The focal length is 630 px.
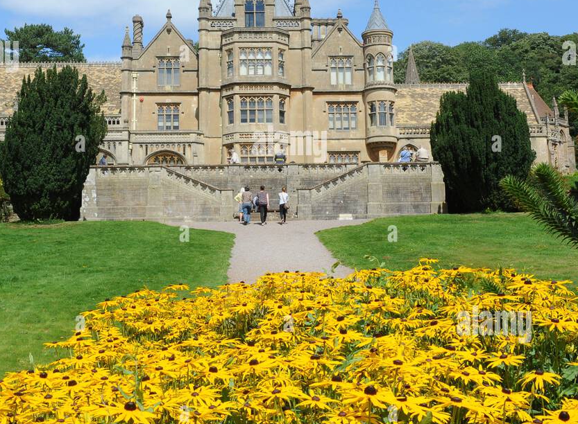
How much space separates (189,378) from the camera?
444cm

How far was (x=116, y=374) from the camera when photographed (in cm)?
464

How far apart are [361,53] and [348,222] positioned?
20.7 m

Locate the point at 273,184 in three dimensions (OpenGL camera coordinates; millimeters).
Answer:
(-798, 1382, -31519)

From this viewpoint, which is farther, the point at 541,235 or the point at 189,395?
the point at 541,235

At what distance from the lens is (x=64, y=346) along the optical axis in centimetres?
550

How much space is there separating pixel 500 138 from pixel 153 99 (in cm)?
2470

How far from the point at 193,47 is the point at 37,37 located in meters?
36.7

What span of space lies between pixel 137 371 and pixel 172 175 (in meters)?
25.4

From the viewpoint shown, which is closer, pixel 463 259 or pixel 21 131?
pixel 463 259

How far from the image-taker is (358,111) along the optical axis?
144 ft

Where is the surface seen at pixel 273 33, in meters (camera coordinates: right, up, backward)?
(-1.07, 12.04, -41.86)

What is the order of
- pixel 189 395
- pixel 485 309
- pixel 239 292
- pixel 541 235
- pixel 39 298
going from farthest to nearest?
pixel 541 235 → pixel 39 298 → pixel 239 292 → pixel 485 309 → pixel 189 395

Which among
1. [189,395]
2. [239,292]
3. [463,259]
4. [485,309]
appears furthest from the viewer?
[463,259]

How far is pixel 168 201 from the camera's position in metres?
29.3

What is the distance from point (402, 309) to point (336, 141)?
37780mm

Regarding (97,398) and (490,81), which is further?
(490,81)

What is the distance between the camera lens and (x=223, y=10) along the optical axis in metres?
46.8

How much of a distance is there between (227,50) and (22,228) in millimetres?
23159

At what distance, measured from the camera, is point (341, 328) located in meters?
5.41

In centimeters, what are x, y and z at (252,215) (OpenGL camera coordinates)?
(-173, -17, -2978)

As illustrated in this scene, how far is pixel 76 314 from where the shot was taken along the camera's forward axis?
38.8ft

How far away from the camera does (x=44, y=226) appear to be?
76.9 ft
